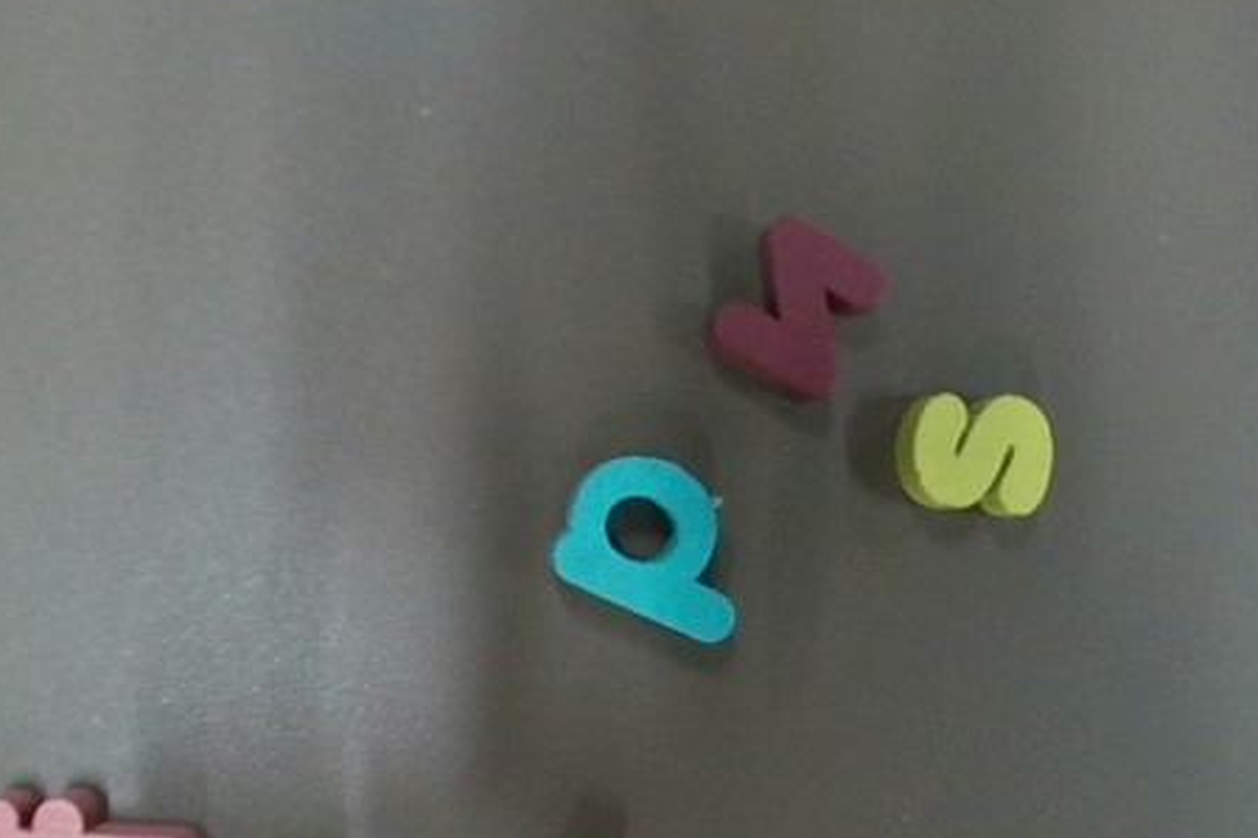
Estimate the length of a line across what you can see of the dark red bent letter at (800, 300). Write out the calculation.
True size ≈ 2.6 cm
Endpoints: (757, 379), (834, 239)
Size in pixels = √((834 - 757)² + (379 - 239)²) = 160 px
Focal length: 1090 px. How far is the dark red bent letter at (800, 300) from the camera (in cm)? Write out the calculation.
Depth = focal length · true size / size in pixels = 1090 · 2.6 / 160 = 17.7 cm
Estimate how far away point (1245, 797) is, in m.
0.193
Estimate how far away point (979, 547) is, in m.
0.189
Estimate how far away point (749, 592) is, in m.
0.185
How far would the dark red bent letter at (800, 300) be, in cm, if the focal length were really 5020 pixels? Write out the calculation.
Depth = focal length · true size / size in pixels = 5020 · 2.6 / 160 = 81.6 cm
